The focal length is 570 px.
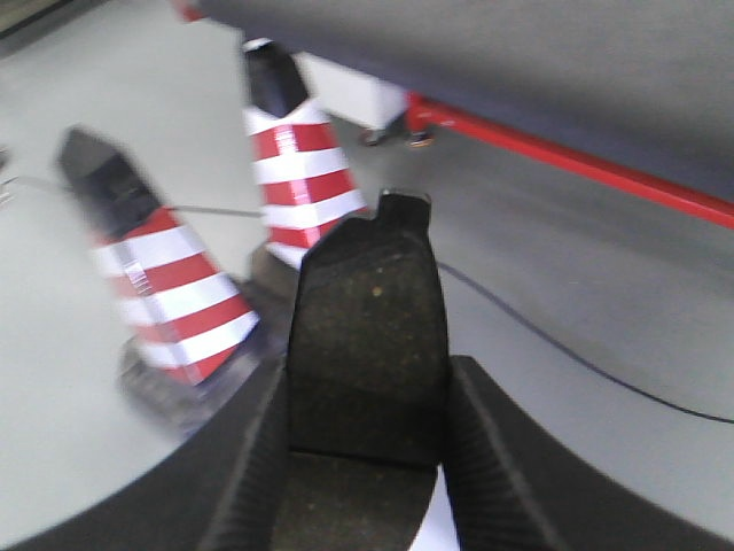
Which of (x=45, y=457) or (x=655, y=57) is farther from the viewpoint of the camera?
(x=45, y=457)

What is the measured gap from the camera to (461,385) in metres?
0.115

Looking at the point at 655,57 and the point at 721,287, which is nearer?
the point at 655,57

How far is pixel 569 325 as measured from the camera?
129.0cm

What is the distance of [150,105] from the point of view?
2.108m

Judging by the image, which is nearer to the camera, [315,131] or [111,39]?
[315,131]

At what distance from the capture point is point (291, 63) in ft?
3.413

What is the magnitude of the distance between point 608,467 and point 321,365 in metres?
1.138

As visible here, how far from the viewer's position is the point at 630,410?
115.0 centimetres

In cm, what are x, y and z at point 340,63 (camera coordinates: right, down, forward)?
(-3.1, -24.1, 71.5)

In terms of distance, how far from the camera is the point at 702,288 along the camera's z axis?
51.06 inches

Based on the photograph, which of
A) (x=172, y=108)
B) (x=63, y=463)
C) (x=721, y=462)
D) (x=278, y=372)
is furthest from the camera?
(x=172, y=108)

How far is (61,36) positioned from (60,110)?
65.0 cm

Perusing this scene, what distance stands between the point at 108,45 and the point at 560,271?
214.0 centimetres

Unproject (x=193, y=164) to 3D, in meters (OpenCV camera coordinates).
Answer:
(-0.556, -0.293, 1.844)

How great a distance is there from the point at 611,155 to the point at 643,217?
1030mm

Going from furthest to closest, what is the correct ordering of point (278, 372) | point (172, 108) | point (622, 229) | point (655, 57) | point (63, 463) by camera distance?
point (172, 108), point (622, 229), point (63, 463), point (655, 57), point (278, 372)

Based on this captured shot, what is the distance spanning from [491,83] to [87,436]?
115.7 cm

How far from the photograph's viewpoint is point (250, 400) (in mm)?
109

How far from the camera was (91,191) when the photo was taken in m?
0.899

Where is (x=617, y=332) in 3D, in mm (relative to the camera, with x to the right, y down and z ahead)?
(562, 172, 1262)

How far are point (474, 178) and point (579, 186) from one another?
28.6 cm

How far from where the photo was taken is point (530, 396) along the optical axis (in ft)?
3.933
